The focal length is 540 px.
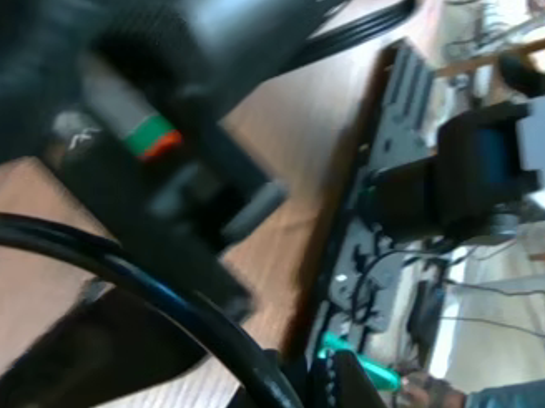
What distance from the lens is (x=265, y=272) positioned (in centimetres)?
39.3

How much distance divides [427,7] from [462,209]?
378 millimetres

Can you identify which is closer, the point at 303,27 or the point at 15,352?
the point at 303,27

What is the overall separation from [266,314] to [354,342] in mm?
75

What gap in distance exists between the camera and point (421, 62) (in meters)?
0.56

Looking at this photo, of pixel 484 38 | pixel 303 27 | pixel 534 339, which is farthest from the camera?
pixel 484 38

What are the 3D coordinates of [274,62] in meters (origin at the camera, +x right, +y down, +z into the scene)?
(0.001, -0.033, 0.125)

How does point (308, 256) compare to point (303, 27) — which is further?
point (308, 256)

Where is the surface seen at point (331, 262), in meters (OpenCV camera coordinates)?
(0.045, 0.044, 0.408)

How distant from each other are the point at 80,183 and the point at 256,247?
301 mm

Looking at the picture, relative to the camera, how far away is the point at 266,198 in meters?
0.10

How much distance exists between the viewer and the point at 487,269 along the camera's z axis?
2.14 m

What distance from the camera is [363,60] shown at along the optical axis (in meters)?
0.53

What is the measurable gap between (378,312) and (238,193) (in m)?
0.35

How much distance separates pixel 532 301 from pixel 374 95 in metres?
2.14

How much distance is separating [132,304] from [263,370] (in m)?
0.03

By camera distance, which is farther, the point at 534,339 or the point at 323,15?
the point at 534,339

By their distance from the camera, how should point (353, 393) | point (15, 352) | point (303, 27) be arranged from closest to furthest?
1. point (353, 393)
2. point (303, 27)
3. point (15, 352)

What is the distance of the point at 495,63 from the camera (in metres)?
2.09

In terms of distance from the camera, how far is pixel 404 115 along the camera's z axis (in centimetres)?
51.1

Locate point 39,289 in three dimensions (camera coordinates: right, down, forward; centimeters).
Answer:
(-12.4, 4.5, 29.7)

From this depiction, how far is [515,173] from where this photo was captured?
1.065 feet

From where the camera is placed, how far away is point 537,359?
2.24m
